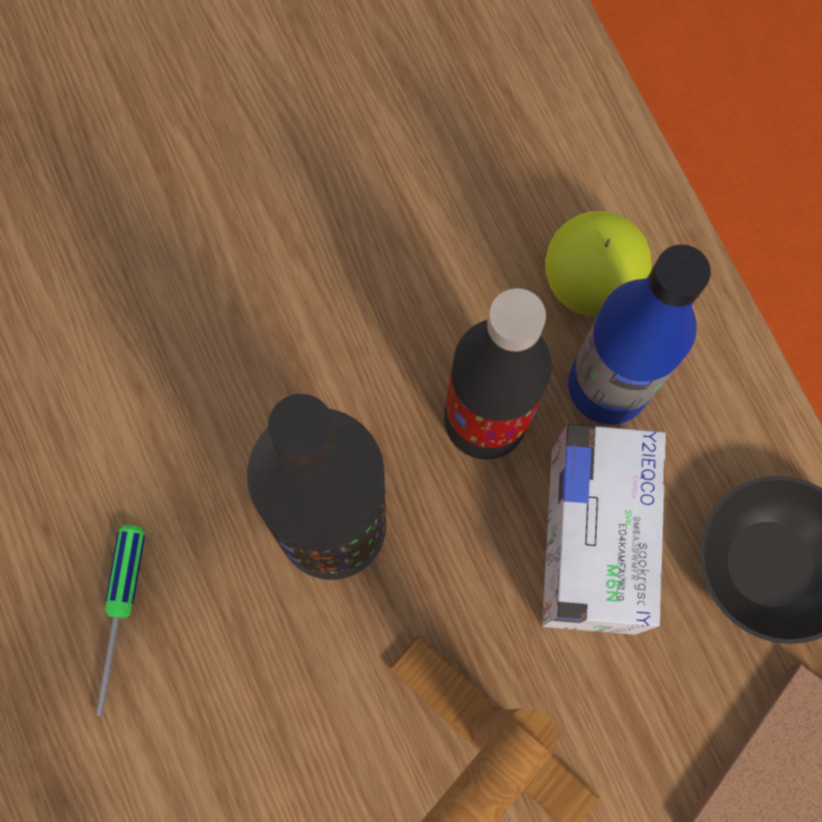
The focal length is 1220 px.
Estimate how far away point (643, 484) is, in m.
0.78
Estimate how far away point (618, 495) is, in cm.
77.8
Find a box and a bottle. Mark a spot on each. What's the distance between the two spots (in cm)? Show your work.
Box: pixel (605, 530), depth ≈ 77.2 cm
Bottle: pixel (320, 487), depth ≈ 62.1 cm
Difference in the image plane ≈ 17.4 cm
Depth difference = 77.2 - 62.1 = 15.1 cm
Straight-line distance = √(difference in the image plane² + depth difference²) = √(17.4² + 15.1²) = 23.0 cm
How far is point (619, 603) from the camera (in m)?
0.76
